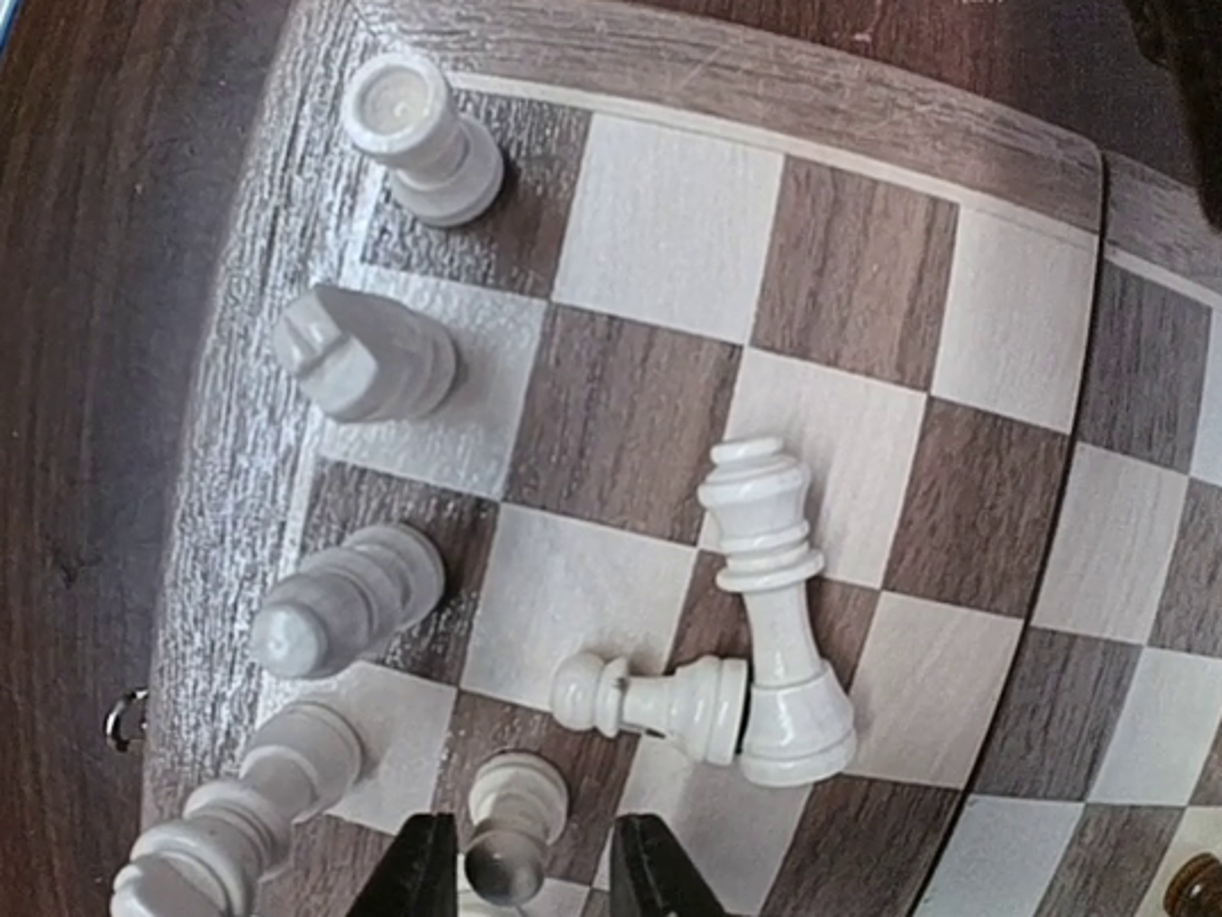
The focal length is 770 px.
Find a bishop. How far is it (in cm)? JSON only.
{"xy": [347, 599], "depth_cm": 8.4}
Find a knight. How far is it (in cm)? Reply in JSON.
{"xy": [369, 351], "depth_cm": 8.1}
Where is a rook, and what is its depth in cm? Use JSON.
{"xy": [422, 139], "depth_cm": 8.3}
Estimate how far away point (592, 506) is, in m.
0.113
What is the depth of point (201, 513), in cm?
12.1
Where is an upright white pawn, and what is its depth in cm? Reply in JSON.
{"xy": [515, 822], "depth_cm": 10.0}
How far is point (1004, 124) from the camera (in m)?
0.102
